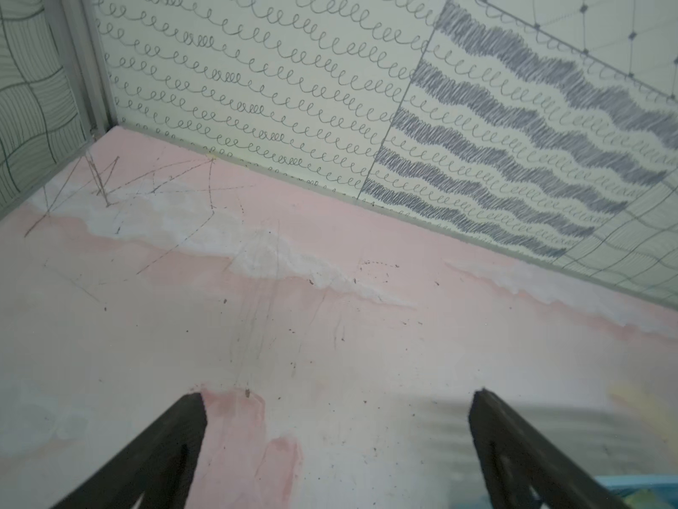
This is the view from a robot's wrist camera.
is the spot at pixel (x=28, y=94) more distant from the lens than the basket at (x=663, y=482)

Yes

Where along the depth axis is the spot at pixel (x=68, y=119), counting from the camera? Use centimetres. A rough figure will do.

37 cm

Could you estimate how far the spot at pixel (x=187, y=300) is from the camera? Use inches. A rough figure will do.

11 in

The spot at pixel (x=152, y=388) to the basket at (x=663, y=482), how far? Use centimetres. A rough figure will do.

41 cm

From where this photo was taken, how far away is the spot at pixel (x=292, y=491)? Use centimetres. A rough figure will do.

22 cm

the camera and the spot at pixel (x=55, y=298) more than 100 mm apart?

Yes

